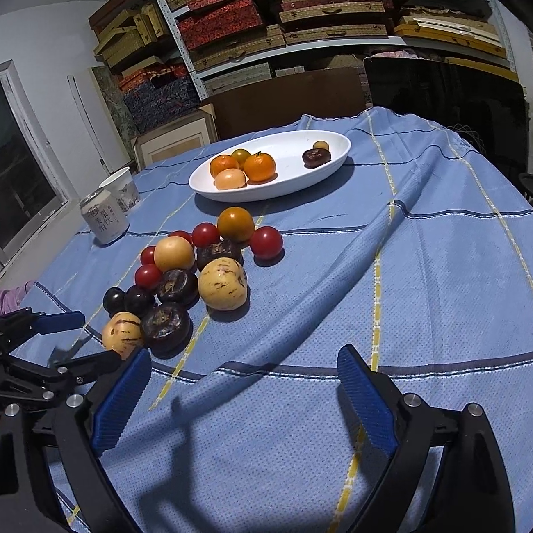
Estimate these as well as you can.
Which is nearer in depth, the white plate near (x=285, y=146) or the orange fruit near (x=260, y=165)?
orange fruit
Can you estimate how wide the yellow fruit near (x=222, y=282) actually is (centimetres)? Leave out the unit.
3.7
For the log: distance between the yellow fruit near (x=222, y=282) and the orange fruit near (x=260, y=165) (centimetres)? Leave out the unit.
21.9
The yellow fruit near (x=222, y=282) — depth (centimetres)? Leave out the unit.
18.2
